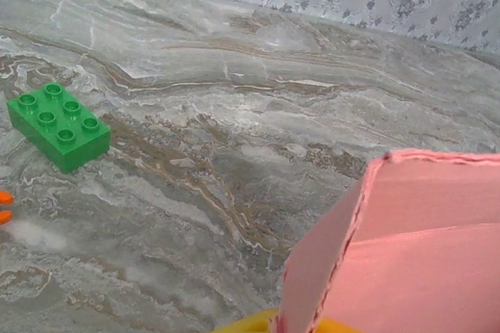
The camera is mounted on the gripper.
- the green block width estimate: 35 millimeters
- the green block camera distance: 215 millimeters
